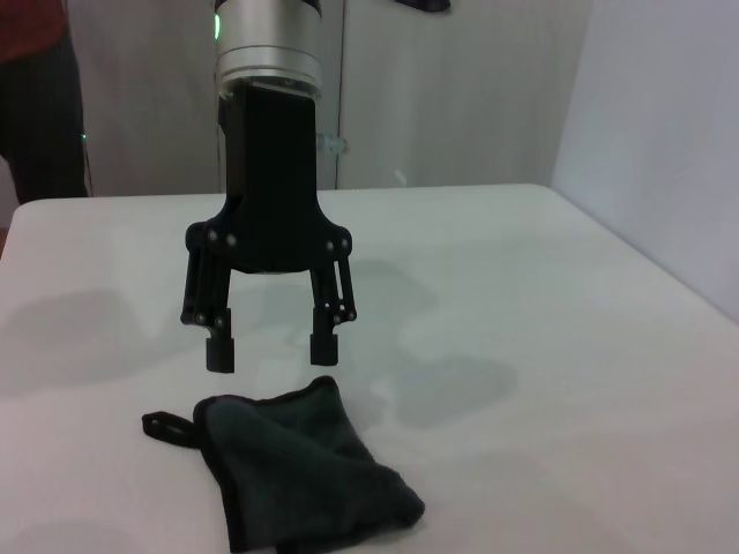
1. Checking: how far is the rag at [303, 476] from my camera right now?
around 37.2 cm
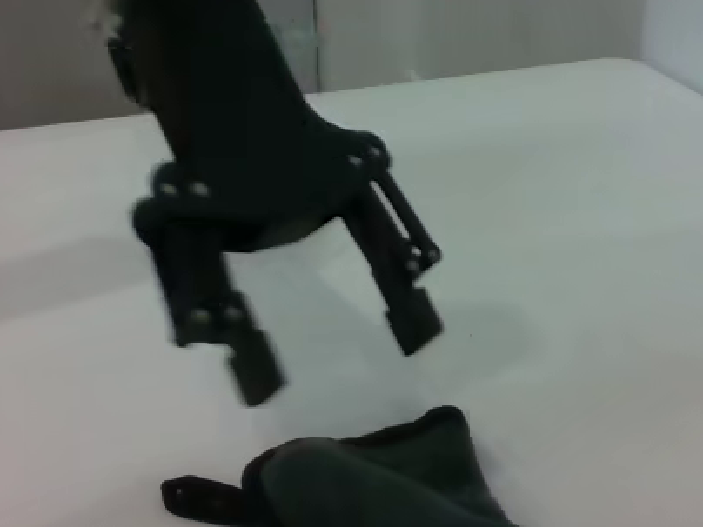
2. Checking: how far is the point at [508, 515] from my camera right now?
around 39.5 cm
